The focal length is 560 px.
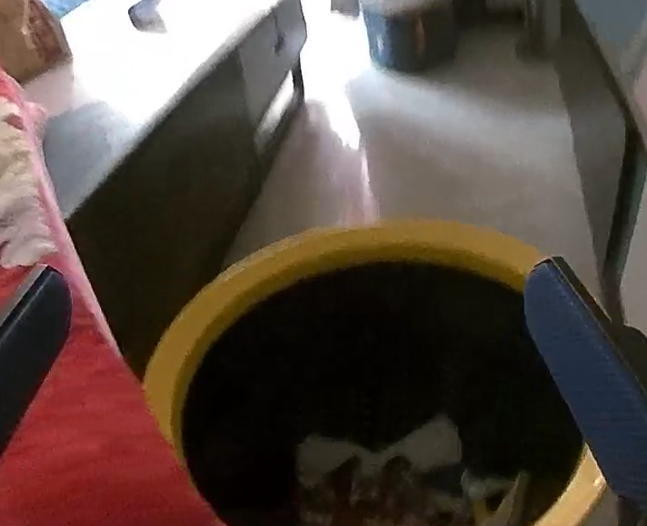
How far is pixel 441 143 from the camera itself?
4.788 feet

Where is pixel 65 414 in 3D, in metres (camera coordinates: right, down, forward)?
(-0.112, 0.074, 0.228)

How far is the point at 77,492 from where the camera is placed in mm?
195

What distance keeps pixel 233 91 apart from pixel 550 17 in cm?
113.0

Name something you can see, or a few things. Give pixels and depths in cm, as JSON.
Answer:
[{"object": "dark low cabinet", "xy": [192, 106], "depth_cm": 93.2}, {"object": "bin", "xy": [364, 246], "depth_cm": 39.6}, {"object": "floor", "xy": [435, 124], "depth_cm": 153.4}, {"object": "small tub", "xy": [403, 23], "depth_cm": 166.9}]

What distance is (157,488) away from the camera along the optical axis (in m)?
0.201

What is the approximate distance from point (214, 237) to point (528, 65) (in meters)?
1.235

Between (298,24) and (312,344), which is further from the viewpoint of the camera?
(298,24)

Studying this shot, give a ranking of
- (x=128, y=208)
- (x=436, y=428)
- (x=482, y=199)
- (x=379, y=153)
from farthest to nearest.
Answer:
(x=379, y=153), (x=482, y=199), (x=128, y=208), (x=436, y=428)

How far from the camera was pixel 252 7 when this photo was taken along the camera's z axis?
1237 millimetres

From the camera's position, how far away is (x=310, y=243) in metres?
0.400

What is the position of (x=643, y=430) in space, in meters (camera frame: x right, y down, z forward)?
(0.049, 0.029, 0.075)

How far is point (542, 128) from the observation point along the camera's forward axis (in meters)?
1.423

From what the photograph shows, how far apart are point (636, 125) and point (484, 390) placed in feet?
1.350

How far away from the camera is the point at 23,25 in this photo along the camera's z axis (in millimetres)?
981

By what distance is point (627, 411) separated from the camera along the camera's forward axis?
0.080 metres

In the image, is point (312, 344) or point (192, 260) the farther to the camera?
point (192, 260)

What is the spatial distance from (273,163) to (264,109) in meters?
0.172
